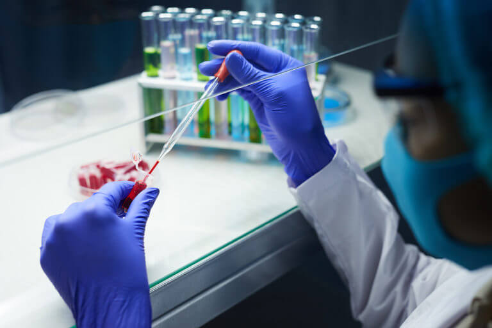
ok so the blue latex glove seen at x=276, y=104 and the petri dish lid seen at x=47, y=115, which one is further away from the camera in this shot the petri dish lid
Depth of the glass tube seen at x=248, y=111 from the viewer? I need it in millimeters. 822 mm
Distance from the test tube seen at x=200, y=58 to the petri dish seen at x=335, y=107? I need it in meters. 0.215 m
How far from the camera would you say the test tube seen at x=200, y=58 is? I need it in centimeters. 79.5 cm
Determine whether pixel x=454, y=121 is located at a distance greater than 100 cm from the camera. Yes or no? no
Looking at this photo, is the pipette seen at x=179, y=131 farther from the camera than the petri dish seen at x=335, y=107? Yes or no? no
